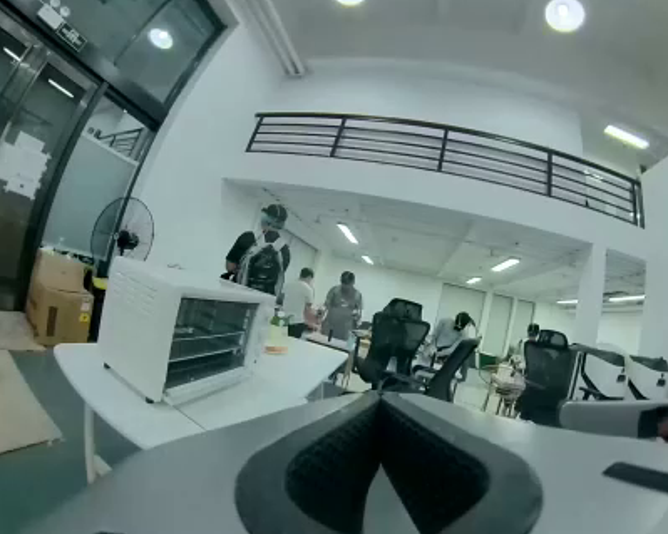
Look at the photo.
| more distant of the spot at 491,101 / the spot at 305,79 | spot at 305,79 |
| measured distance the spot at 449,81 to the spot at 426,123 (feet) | 3.7 |
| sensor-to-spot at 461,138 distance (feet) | 9.7 |
